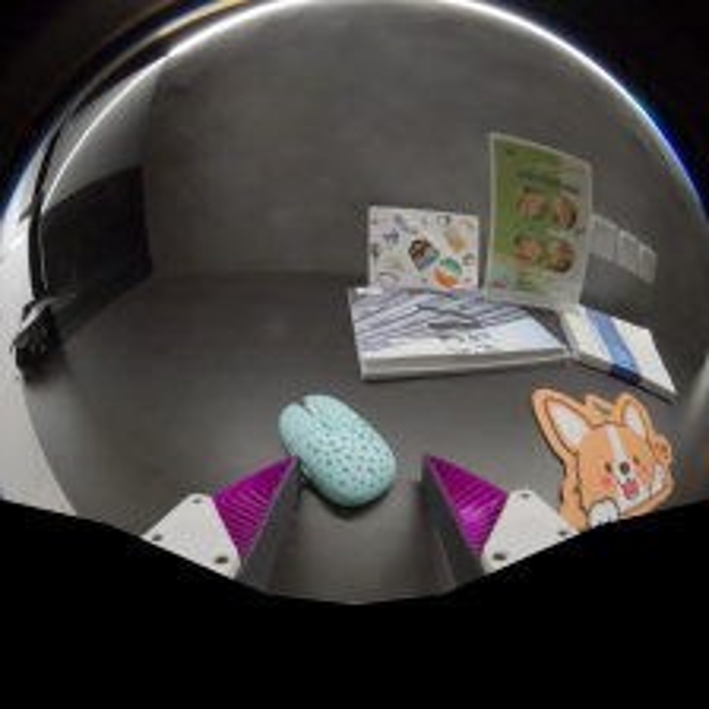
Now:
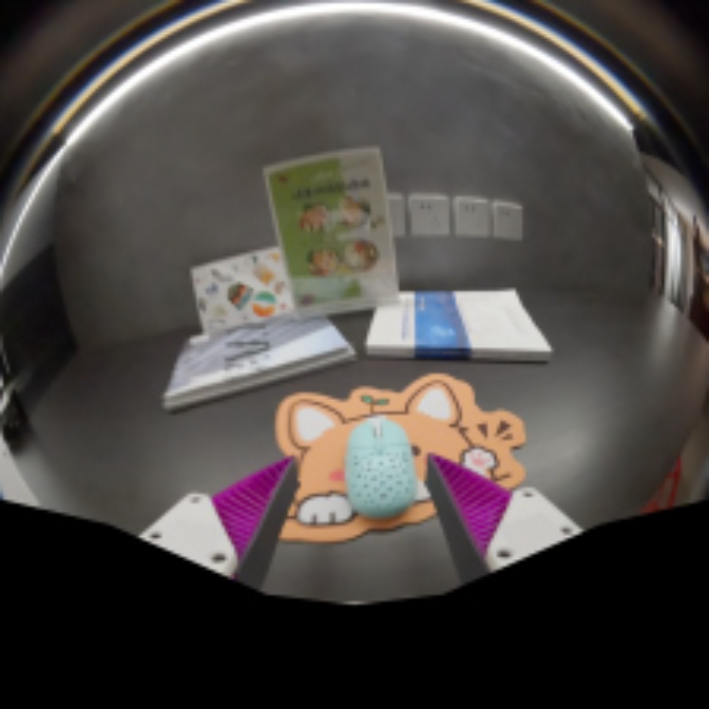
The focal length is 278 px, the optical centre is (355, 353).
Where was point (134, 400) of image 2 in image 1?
[279, 351]
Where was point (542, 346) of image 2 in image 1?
[671, 388]
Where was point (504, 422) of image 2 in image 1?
[664, 445]
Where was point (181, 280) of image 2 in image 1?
[340, 217]
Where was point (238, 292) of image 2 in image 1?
[423, 250]
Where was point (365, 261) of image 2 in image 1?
[563, 263]
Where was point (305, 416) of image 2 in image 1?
[560, 415]
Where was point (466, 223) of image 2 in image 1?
[624, 256]
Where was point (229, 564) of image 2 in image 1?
on the gripper
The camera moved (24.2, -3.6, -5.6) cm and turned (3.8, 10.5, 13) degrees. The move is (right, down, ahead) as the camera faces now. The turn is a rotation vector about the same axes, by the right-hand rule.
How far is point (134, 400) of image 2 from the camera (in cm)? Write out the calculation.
Same point in image 1: (279, 351)
Lens distortion: too large to triangulate
Depth by eye ≈ 36.4 cm
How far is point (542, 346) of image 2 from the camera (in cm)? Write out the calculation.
Same point in image 1: (671, 388)
Lens distortion: too large to triangulate
Depth by eye ≈ 35.6 cm
